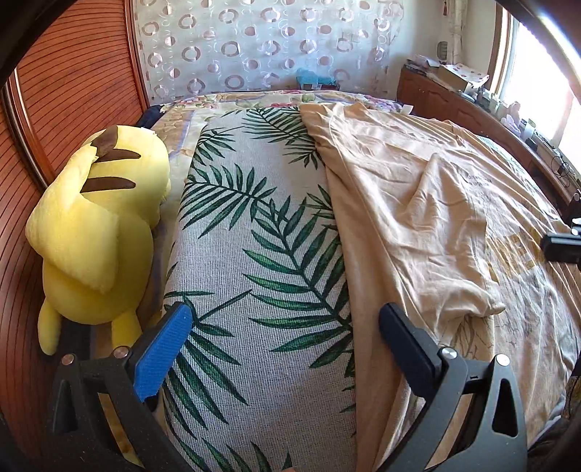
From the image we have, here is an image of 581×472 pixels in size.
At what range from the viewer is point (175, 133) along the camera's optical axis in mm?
645

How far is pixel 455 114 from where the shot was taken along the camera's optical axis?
1086mm

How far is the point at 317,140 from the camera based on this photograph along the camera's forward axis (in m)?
0.199

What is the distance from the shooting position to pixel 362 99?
3.420ft

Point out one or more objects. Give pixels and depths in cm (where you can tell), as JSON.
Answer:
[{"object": "bed", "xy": [254, 105]}, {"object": "leaf-print cushion", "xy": [254, 236], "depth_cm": 13.7}]

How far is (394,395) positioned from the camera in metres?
0.080

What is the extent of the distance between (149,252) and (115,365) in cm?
33.1

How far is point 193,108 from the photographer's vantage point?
0.825 meters

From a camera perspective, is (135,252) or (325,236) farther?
(135,252)

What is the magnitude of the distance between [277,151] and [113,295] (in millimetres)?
276

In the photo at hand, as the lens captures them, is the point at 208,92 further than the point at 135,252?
Yes

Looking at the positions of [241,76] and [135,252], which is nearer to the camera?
[135,252]

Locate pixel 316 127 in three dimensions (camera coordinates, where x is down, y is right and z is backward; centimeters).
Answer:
(-12.1, 3.3, -20.7)

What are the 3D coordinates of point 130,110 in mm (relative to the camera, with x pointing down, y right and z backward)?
(-546, -627, -628)

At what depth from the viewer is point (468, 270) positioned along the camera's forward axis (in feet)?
0.386

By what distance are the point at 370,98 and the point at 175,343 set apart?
146.2 cm

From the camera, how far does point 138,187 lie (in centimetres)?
30.5

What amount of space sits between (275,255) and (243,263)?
0.063ft
